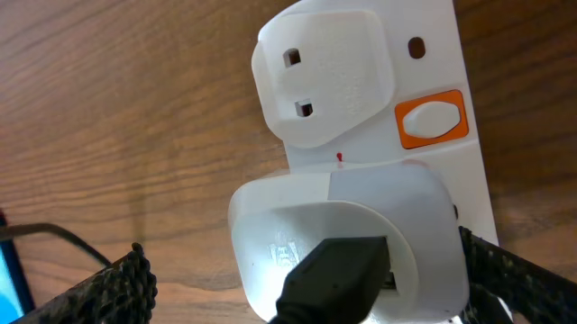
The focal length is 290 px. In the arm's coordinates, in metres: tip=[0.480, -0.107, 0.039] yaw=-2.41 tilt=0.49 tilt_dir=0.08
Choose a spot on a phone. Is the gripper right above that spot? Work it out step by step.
Phone: pixel (16, 302)
Where the gripper would land: (285, 267)
Offset right in the picture ~ -0.292 m
Offset up in the picture ~ -0.123 m
Picture right, in the arm's axes = (cos(yaw), sin(yaw)) = (cos(-2.41), sin(-2.41)) = (-0.744, -0.668)
Picture up, in the arm's axes = (-sin(yaw), cos(yaw)) = (0.668, -0.744)
Move = offset right * picture right + offset up * picture up = -0.292 * (-0.744, -0.668) + (-0.123) * (0.668, -0.744) = (0.135, 0.287) m
Target = tip + move = (0.480, -0.107) + (0.135, 0.287) = (0.615, 0.180) m
Distance to move = sqrt(0.135**2 + 0.287**2) = 0.317 m
Lined up (within 0.02 m)? 0.317 >= 0.02, so no
